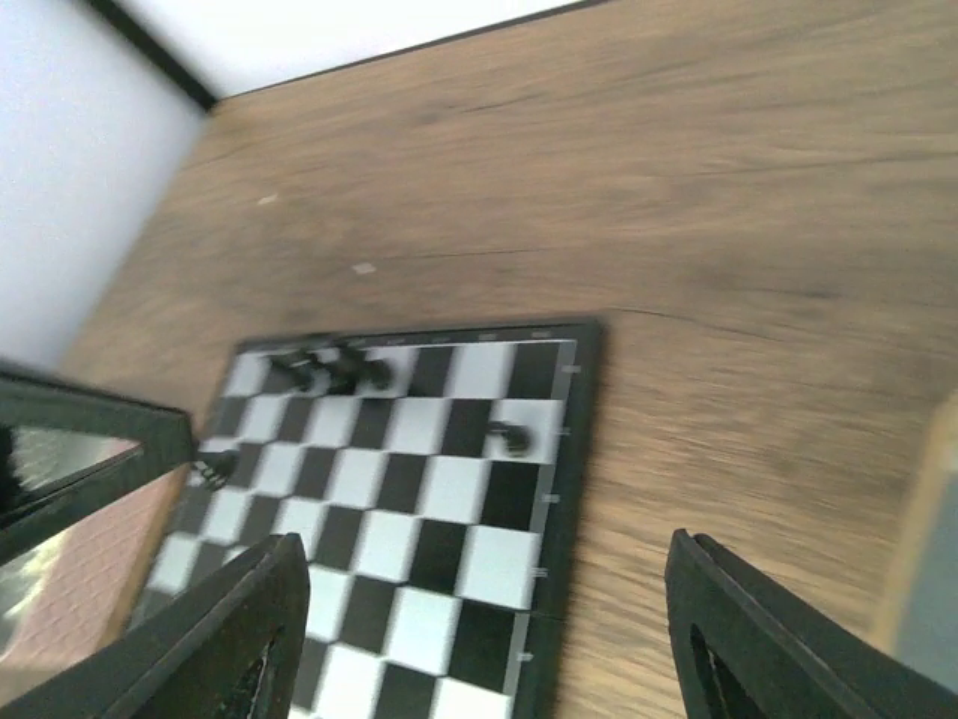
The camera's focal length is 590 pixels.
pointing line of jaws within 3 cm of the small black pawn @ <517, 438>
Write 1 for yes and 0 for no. 0
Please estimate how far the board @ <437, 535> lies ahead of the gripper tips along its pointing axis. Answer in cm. roughly 15 cm
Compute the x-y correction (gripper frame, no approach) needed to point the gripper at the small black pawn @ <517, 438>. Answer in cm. 2 cm right, then 8 cm down
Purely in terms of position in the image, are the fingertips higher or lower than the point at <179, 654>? higher
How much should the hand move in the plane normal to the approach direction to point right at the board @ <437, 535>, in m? 0.02 m left, then 0.12 m down
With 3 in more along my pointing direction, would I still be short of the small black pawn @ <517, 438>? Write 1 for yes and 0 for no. 1
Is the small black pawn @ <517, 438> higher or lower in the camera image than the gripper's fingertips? higher
